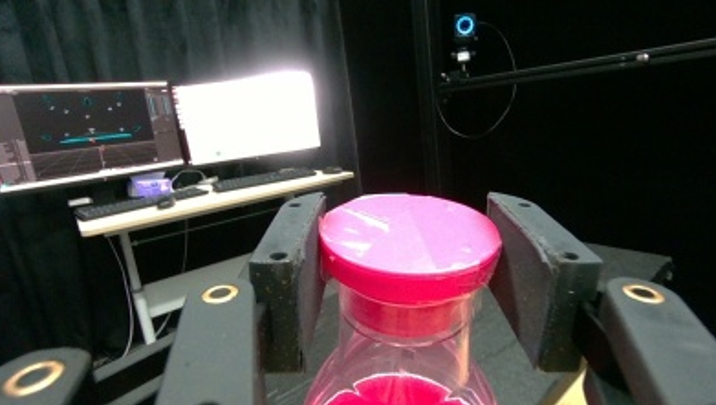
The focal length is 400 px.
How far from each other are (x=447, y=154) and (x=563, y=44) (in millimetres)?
538

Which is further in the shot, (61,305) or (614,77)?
(61,305)

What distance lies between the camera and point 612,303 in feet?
0.213

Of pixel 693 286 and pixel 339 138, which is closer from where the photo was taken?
pixel 693 286

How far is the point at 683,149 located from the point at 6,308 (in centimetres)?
235.8

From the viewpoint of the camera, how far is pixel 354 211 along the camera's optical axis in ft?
0.328

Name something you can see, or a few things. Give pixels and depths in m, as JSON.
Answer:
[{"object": "round pink cap", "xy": [409, 246], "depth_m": 0.082}]

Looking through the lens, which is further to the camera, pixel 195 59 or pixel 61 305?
pixel 195 59

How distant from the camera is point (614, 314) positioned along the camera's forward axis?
0.207ft

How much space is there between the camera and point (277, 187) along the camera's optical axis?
159.9 centimetres

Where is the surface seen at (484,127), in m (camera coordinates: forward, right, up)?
(1.437, 0.461, 0.273)

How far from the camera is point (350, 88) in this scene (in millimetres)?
1348

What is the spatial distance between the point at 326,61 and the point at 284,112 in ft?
1.925

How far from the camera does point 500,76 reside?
128.9 cm

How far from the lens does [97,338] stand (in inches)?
69.51

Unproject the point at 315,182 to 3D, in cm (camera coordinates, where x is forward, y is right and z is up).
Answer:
(166.0, -17.3, 8.3)

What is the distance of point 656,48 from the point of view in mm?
949

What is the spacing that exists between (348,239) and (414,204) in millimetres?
29
